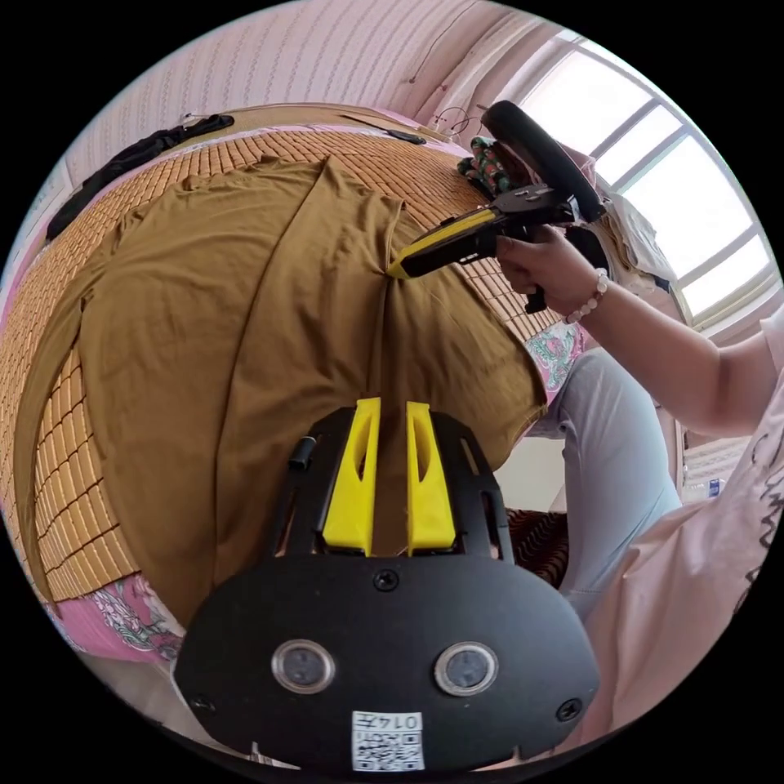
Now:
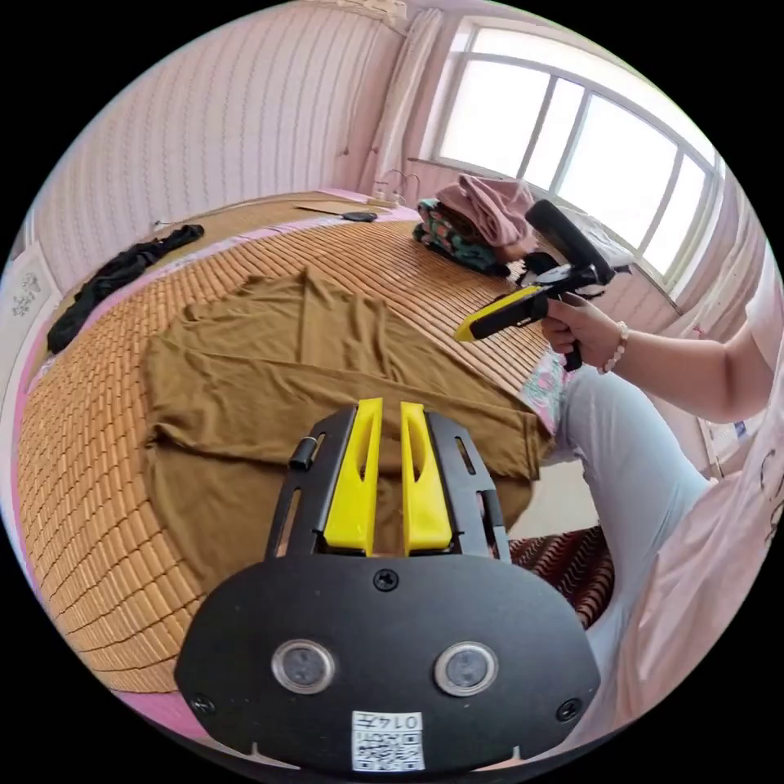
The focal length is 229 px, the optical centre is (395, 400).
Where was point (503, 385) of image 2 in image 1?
[511, 327]
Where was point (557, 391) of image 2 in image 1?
[564, 360]
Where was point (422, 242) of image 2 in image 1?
[465, 176]
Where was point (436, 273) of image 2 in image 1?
[470, 205]
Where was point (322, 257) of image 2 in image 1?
[351, 155]
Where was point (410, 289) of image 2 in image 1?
[437, 206]
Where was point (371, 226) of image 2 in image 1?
[416, 147]
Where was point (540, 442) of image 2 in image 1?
[532, 403]
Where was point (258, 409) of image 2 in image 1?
[220, 272]
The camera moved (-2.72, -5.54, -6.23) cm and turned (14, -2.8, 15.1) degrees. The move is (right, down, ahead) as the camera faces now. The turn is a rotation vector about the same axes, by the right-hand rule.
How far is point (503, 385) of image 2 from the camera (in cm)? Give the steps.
In image 1: (511, 327)
Lens distortion: too large to triangulate
Depth by eye ~ 43.4 cm
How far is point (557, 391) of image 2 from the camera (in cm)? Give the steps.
In image 1: (564, 360)
Lens distortion: too large to triangulate
Depth by eye ~ 49.6 cm
